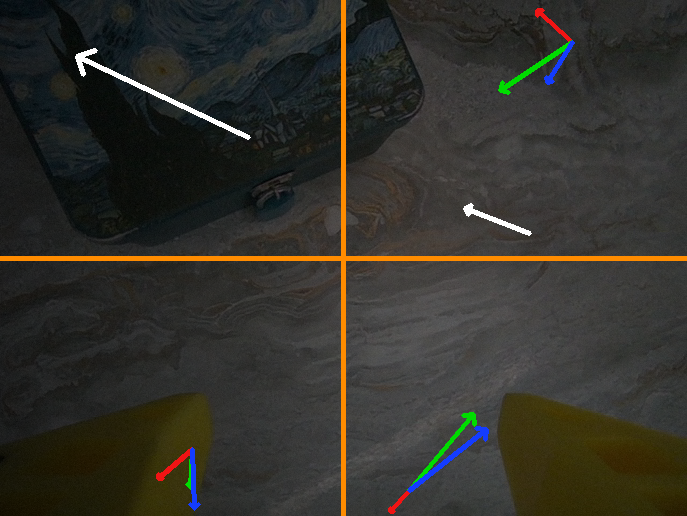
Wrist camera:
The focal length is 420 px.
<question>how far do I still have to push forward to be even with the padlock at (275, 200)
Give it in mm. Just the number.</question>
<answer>159</answer>
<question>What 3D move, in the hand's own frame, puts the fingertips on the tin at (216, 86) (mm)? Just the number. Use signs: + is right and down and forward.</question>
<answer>(-63, -60, 134)</answer>
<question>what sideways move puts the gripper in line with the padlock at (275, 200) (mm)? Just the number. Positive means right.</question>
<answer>-45</answer>
